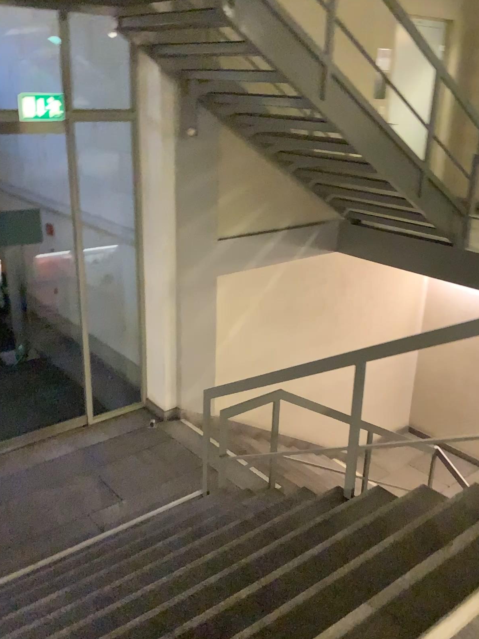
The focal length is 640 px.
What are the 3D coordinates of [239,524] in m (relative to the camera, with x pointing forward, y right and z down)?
(3.82, 0.00, 1.23)

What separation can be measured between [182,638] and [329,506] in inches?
55.6

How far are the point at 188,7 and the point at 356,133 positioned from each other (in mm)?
1737

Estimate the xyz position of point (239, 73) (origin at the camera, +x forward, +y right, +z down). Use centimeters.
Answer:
(439, 0, -169)

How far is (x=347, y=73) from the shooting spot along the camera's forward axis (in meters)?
4.69

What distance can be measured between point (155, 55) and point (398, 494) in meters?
3.57

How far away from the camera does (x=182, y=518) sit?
4.42m

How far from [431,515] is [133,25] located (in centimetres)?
361

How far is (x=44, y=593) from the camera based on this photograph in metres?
3.53

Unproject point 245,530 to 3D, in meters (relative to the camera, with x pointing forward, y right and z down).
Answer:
(3.65, 0.03, 1.21)

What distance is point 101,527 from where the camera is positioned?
484 cm

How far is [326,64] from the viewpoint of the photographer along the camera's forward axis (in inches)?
175

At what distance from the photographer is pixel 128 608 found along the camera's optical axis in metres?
2.86

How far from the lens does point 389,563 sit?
2.49 metres

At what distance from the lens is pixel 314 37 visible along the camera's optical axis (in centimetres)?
431

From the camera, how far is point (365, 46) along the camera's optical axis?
4.77 metres
